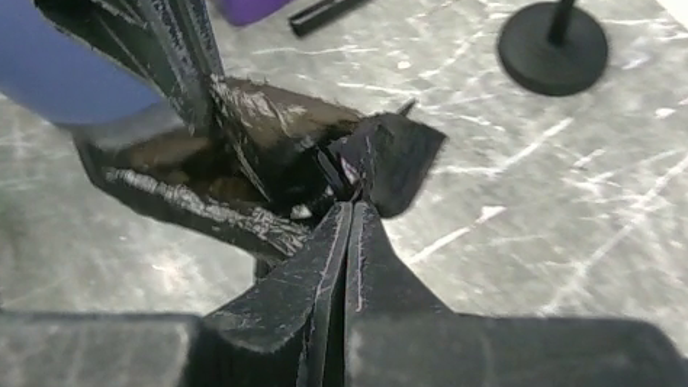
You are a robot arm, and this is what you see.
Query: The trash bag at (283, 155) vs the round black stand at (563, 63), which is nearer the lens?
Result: the trash bag
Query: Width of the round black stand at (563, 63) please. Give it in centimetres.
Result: 10.6 centimetres
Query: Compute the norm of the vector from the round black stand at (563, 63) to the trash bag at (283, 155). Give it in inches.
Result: 17.7 inches
